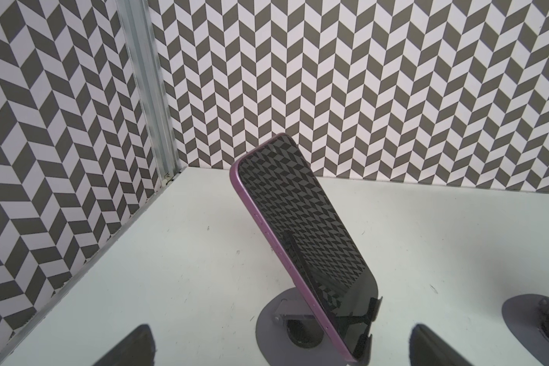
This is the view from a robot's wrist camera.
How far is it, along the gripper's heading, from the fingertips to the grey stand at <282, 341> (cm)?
8.4 centimeters.
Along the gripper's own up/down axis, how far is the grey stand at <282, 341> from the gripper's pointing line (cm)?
Down: 12.4 centimeters.
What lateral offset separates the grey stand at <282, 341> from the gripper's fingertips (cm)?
Right: 0.8 centimeters.
